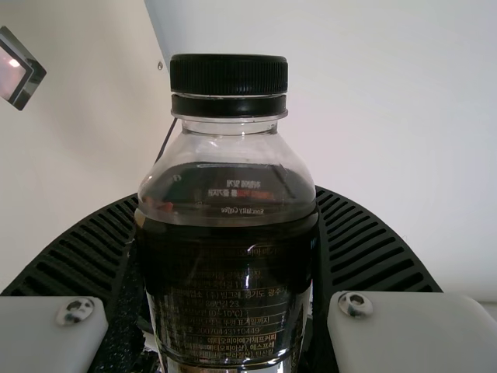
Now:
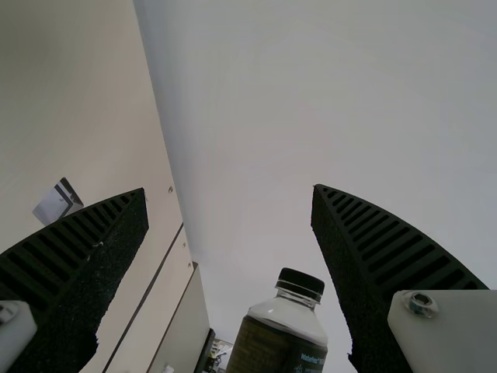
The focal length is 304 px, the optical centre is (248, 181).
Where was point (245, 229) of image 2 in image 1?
hidden
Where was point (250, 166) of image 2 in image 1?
[250, 32]
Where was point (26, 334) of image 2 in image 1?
on the gripper
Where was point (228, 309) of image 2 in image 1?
hidden
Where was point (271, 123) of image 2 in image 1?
out of view
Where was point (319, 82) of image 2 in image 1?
out of view
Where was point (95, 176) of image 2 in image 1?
[52, 34]
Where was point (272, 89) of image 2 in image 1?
out of view
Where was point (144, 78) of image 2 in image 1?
out of view
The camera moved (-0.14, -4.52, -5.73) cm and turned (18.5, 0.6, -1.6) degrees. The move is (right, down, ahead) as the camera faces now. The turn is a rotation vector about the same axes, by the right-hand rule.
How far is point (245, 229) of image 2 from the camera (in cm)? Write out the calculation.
Match in image 1: hidden, so can't triangulate
Estimated depth ≈ 75.2 cm
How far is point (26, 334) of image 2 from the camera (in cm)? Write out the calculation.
Match in image 1: it moves with the camera, so can't triangulate
Estimated depth ≈ 6.3 cm
